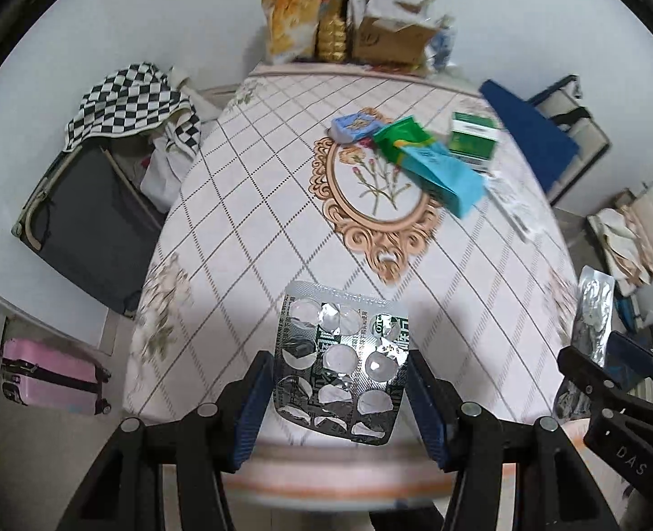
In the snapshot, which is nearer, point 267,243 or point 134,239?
point 267,243

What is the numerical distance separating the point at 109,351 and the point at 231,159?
3.211 feet

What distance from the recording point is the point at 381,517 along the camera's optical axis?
171 millimetres

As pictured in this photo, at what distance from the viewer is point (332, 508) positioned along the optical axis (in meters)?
0.178

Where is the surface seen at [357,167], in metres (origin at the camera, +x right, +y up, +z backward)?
(0.041, 0.134, -0.360)

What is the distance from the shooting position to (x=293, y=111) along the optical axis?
1.407ft

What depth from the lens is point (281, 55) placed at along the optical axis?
1.761 ft

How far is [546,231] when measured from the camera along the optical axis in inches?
12.82

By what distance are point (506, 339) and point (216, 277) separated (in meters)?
0.324

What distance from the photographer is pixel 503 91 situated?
625mm

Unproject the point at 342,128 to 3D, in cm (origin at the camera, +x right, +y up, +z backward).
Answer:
(2.1, 19.7, -36.6)

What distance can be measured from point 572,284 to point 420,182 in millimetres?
277

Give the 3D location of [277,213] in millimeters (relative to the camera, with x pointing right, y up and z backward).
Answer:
(-58, 62, -321)

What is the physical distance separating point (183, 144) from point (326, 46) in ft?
1.591

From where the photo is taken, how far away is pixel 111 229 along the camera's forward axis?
2.225ft

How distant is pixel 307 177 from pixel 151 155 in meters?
0.689

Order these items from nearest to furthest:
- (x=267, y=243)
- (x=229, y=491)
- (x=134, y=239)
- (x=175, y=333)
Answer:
(x=229, y=491)
(x=175, y=333)
(x=267, y=243)
(x=134, y=239)

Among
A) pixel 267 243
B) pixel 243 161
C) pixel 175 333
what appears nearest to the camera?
pixel 175 333

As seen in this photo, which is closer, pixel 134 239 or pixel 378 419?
pixel 378 419

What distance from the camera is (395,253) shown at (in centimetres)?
29.8

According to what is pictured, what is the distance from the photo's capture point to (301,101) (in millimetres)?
446

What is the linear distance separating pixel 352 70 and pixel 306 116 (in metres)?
0.255

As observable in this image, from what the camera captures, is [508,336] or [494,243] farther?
[494,243]
